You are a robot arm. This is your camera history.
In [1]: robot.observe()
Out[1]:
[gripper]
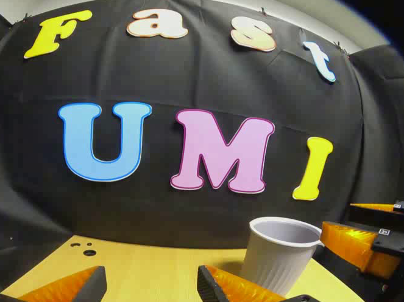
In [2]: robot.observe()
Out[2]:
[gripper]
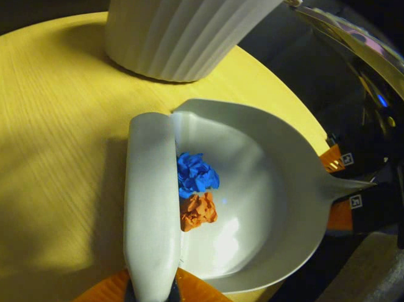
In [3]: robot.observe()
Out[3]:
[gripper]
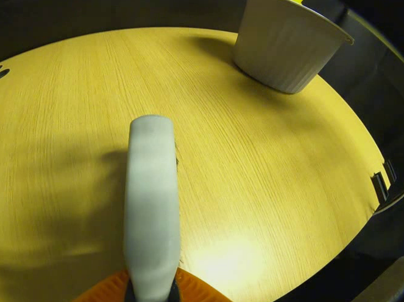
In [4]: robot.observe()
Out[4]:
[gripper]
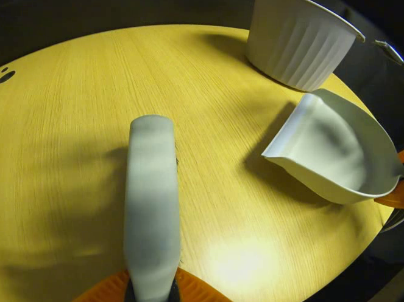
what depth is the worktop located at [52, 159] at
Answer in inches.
About 7.0 inches.
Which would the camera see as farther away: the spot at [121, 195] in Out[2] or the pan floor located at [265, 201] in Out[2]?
The pan floor located at [265, 201] in Out[2].
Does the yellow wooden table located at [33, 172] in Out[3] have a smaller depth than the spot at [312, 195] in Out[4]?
Yes.
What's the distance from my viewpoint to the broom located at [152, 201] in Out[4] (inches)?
About 4.2 inches.
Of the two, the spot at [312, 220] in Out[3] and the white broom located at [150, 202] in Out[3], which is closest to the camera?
The white broom located at [150, 202] in Out[3].
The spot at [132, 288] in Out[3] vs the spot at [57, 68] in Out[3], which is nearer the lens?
The spot at [132, 288] in Out[3].
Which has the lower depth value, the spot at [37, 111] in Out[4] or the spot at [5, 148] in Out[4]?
The spot at [5, 148] in Out[4].
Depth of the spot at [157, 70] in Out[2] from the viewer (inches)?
About 8.7 inches.
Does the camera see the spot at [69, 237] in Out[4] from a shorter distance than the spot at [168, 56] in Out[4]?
Yes.
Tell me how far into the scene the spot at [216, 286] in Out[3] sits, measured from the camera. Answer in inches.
About 5.9 inches.
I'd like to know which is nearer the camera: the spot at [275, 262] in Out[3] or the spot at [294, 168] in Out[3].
The spot at [275, 262] in Out[3].
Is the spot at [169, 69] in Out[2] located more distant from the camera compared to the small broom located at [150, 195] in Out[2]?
Yes.
